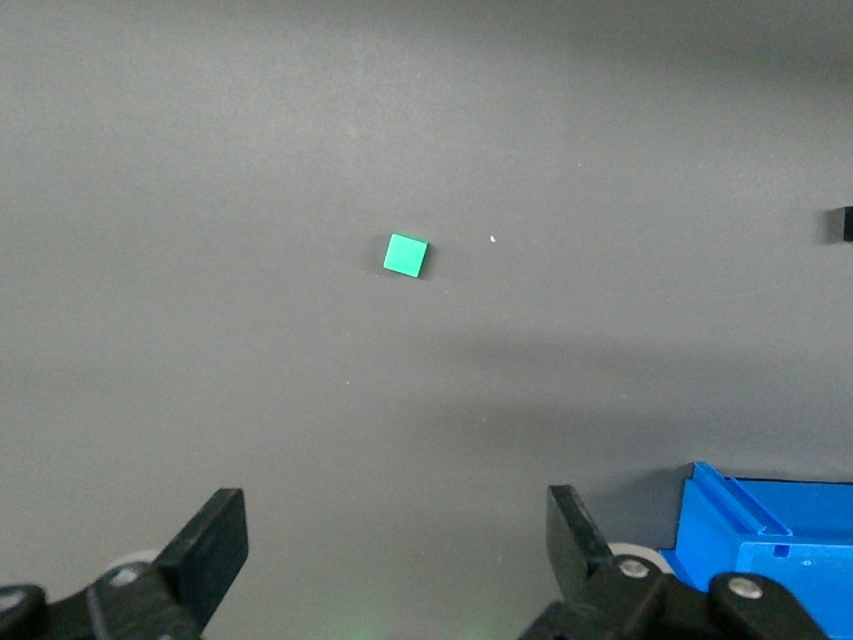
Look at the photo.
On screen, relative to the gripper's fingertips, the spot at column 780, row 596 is lower.
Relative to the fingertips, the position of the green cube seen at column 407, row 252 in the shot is higher.
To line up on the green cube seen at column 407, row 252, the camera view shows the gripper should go up.
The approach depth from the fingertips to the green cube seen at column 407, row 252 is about 15.2 inches.
